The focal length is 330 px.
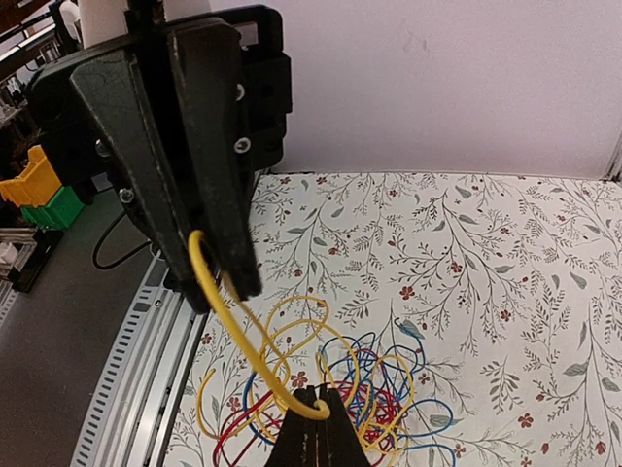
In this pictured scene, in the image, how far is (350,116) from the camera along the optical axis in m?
0.55

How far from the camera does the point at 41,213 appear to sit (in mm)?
546

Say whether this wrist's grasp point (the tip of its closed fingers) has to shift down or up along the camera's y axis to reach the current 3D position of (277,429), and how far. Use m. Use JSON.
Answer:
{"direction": "down", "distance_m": 0.151}

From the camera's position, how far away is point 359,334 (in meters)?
0.36

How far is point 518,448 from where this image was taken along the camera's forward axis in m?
0.24

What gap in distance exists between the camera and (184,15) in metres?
0.10

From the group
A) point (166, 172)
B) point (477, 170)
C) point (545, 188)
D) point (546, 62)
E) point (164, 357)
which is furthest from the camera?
point (477, 170)

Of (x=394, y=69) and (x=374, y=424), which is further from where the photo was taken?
(x=394, y=69)

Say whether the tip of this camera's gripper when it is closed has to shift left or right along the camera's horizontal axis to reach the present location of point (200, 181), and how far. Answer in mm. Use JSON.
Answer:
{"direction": "left", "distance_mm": 25}

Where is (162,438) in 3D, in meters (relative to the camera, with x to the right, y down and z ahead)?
(-0.168, 0.233, 0.297)

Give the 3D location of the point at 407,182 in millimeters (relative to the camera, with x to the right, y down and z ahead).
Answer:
(155, -79, 520)

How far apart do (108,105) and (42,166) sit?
2.139ft

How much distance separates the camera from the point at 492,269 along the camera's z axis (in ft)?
1.26

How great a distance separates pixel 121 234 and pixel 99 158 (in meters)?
0.51

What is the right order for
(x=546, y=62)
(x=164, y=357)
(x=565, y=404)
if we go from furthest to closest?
(x=546, y=62), (x=164, y=357), (x=565, y=404)

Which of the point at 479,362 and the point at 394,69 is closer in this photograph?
the point at 479,362

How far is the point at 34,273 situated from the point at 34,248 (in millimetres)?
90

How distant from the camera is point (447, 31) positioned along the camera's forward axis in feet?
1.33

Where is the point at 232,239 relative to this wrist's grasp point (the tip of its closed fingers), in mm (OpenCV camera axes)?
(-18, -51, -26)

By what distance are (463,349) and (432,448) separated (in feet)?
0.37

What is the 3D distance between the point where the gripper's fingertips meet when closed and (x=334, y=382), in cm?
25.7

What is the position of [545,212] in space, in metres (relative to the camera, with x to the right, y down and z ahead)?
(0.365, -0.029, 0.430)

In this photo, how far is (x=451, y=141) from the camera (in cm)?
54.5

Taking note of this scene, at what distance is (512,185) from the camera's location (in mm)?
481

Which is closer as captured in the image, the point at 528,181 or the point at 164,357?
the point at 164,357

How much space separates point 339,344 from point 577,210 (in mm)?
438
